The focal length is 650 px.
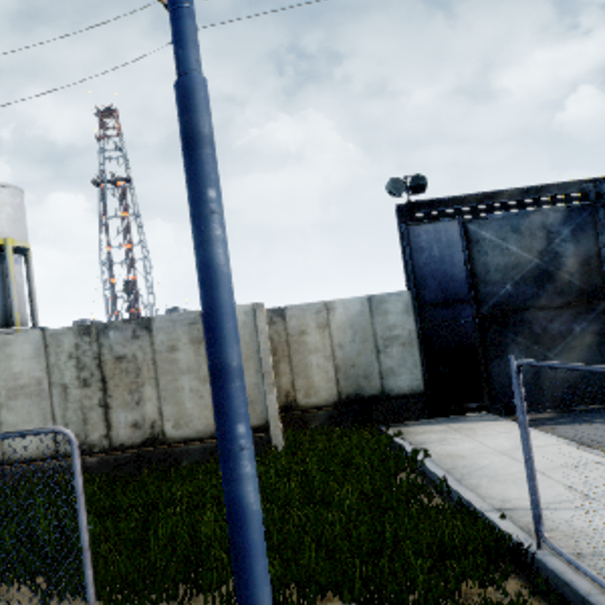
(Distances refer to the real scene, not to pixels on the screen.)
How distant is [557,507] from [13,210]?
31.3 meters

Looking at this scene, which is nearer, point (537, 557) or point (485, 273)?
point (537, 557)

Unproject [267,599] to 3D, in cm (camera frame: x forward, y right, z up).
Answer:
(533, -31, -245)

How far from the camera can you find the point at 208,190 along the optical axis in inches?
215

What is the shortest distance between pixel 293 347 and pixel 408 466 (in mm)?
6480

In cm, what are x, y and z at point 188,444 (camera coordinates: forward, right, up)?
(1452, -263, -322)

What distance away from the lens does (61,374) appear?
571 inches

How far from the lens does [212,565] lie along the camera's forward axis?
803 centimetres

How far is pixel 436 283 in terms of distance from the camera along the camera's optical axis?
60.3 ft

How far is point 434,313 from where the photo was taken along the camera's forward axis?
60.1ft

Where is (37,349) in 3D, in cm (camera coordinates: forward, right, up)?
(1451, -614, -109)

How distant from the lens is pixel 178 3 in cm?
555

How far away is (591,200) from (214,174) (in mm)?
15861

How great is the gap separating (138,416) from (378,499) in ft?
22.7

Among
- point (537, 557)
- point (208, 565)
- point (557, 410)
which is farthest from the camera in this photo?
point (557, 410)

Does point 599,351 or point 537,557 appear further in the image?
point 599,351

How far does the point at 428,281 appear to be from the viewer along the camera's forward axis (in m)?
18.4

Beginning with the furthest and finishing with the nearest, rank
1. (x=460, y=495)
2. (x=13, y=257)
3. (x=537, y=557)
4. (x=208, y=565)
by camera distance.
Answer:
(x=13, y=257)
(x=460, y=495)
(x=208, y=565)
(x=537, y=557)

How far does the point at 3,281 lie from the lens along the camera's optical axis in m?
32.4

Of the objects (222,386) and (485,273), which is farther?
(485,273)

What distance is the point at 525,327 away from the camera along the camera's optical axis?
18.5 meters

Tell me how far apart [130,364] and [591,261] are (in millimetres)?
13035

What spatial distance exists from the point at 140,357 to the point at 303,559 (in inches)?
322
